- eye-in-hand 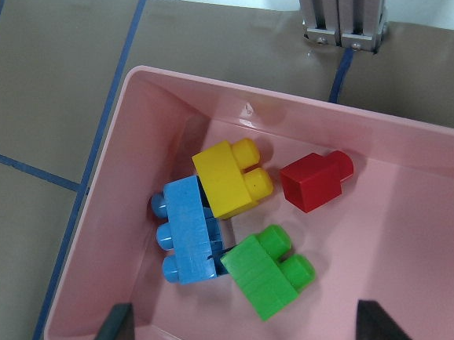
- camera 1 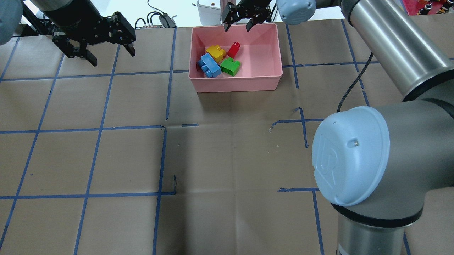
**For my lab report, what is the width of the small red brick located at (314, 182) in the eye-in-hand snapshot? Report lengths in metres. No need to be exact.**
around 0.04 meters

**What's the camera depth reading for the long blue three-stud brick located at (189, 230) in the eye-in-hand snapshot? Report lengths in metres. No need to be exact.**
around 0.33 meters

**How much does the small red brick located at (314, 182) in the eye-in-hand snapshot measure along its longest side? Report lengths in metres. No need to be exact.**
around 0.06 meters

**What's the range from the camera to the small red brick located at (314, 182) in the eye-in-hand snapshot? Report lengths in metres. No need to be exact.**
around 0.29 meters

